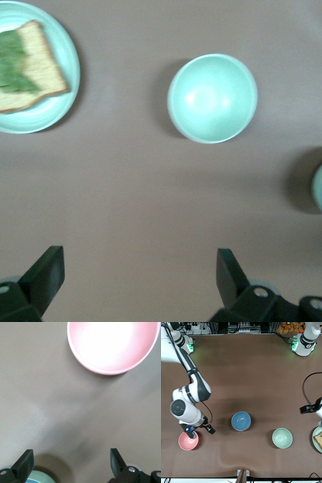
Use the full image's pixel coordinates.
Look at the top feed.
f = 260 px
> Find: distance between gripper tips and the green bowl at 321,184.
40.6 cm
